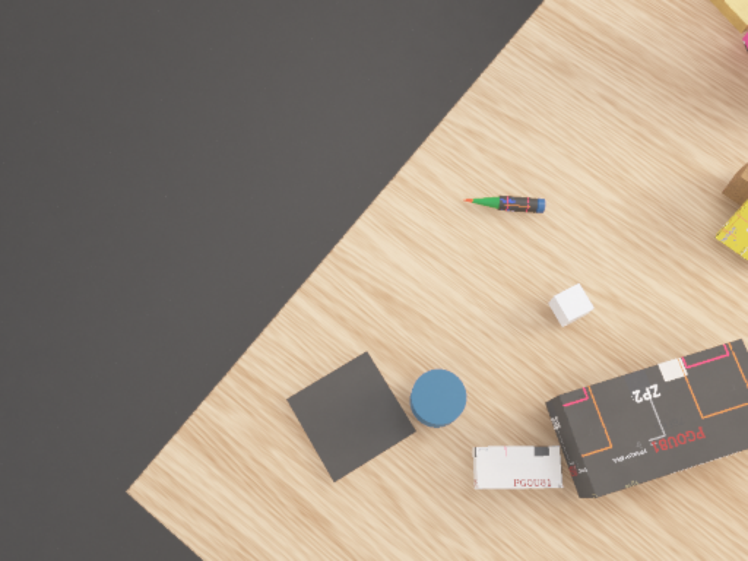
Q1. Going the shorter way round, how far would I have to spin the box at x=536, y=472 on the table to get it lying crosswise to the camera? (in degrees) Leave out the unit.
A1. 1

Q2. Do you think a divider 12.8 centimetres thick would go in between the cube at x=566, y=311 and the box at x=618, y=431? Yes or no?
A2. no

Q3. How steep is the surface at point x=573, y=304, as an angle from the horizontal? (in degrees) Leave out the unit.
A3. 0

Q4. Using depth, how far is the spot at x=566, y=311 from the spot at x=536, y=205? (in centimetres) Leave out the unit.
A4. 12.7

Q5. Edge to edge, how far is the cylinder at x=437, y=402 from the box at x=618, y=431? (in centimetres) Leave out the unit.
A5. 8.6

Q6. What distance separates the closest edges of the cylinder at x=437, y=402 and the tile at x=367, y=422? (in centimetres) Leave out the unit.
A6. 0.7

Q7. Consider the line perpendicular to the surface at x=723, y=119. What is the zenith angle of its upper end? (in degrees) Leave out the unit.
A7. 0

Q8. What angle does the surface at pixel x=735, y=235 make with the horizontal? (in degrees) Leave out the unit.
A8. 46

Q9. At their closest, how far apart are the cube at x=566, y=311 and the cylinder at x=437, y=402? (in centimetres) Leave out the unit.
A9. 13.1

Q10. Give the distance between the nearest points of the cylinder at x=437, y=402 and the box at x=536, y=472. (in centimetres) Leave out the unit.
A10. 3.3

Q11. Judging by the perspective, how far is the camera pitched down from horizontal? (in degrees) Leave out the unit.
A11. 74

